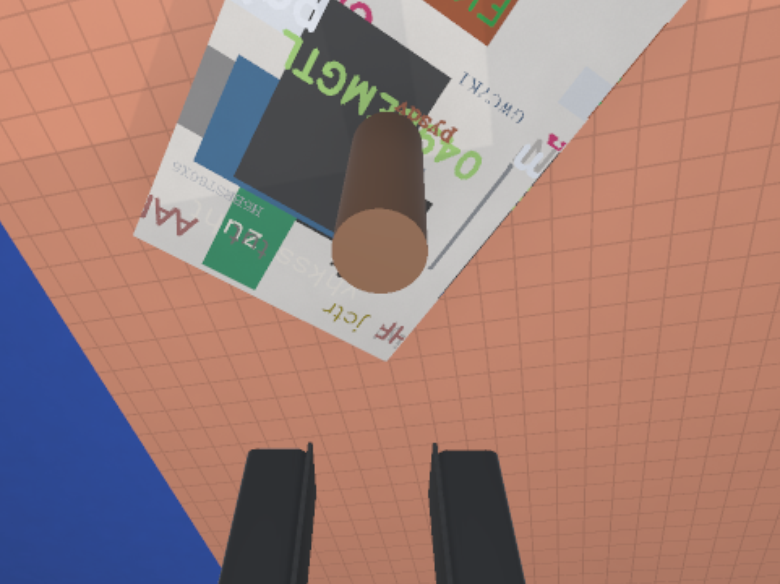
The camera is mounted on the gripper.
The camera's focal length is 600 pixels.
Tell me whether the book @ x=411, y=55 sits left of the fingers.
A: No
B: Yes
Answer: A
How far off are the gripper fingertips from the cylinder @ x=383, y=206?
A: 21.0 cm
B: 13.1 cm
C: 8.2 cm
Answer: C
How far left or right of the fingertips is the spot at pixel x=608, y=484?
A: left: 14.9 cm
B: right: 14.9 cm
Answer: B
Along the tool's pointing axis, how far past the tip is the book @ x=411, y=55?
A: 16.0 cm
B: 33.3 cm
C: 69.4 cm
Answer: A
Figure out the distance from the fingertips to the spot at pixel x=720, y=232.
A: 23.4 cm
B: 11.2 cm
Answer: A
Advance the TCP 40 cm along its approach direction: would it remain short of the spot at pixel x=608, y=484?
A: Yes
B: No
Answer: B
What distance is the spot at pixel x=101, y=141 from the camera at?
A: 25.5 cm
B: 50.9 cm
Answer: A
